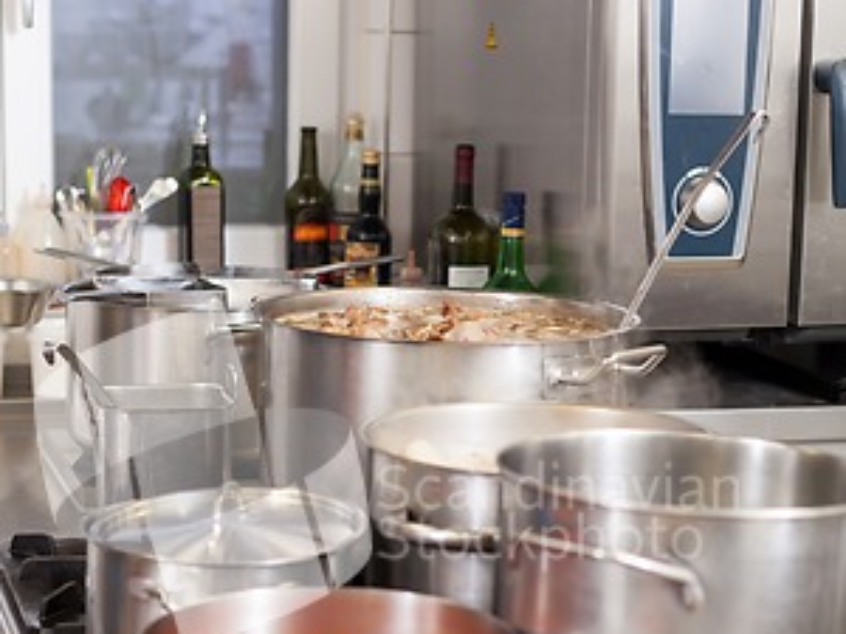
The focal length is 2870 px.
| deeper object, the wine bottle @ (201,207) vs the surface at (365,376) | The wine bottle @ (201,207). |
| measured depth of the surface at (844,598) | 2.31 meters. |
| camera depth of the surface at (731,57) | 3.89 meters. |
